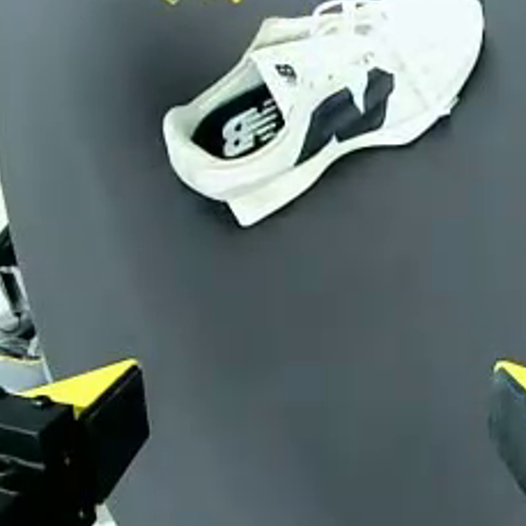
Question: Estimate the sneaker located at (329,86)'s real width, not how big it looks in the image. Answer in millimeters.
Answer: 118 millimeters

Question: Estimate the distance between the camera and the sneaker located at (329,86). Answer in millimeters.
Answer: 339 millimeters

